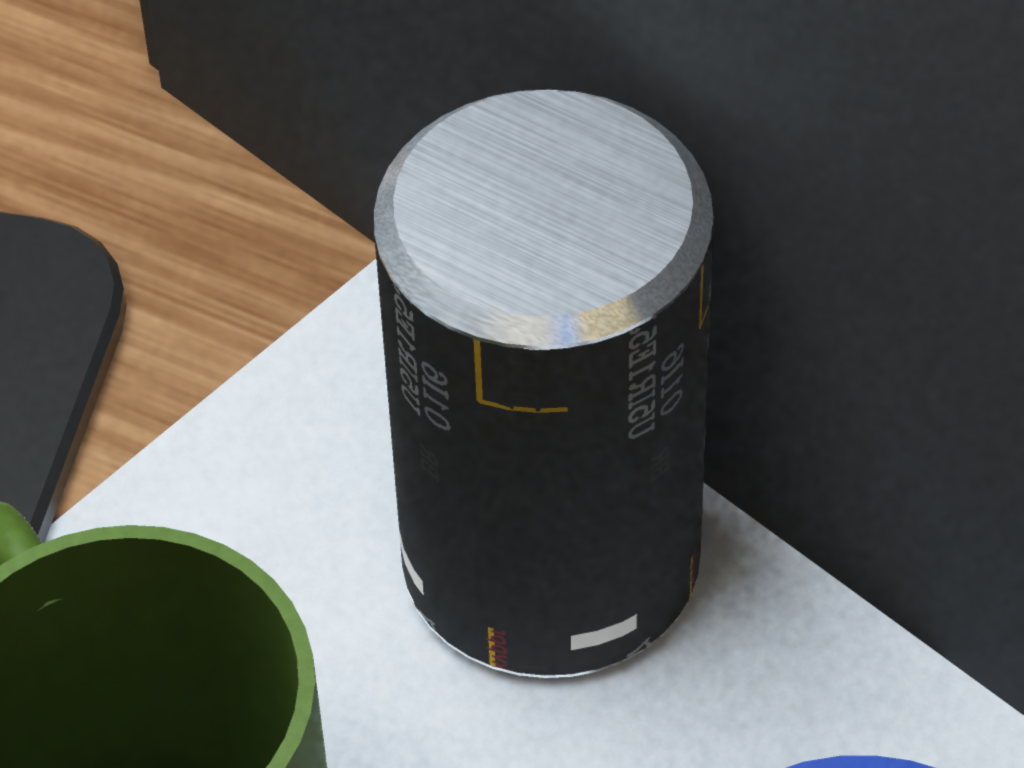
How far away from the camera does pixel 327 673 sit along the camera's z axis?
2.361 feet

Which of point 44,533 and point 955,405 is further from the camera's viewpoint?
point 44,533

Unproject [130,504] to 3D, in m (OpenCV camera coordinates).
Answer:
(-0.086, 0.027, 0.749)

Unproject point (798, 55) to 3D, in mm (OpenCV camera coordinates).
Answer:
(54, -62, 621)

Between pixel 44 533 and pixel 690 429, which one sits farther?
pixel 44 533

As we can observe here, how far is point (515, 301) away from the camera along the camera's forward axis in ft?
2.050

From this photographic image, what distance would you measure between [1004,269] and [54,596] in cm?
19.0

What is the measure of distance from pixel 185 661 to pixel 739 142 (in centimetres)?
15.0

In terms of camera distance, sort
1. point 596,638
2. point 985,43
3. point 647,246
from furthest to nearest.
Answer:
point 596,638, point 647,246, point 985,43

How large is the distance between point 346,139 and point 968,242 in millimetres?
201

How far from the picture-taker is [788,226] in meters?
0.659

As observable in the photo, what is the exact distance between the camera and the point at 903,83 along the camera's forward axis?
602mm

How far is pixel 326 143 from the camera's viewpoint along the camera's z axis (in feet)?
2.565

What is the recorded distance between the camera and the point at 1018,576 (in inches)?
26.63

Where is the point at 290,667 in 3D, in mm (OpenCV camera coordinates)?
(-42, 54, 626)

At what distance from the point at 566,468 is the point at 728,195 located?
2.58 inches

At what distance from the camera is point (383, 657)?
0.722 meters

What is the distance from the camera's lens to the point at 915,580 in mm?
707

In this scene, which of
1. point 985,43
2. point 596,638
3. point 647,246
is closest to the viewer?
point 985,43

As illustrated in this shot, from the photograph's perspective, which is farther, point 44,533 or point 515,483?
point 44,533

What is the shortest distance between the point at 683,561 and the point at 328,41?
0.146 metres

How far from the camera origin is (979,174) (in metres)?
0.603

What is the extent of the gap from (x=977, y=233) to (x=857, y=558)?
125mm
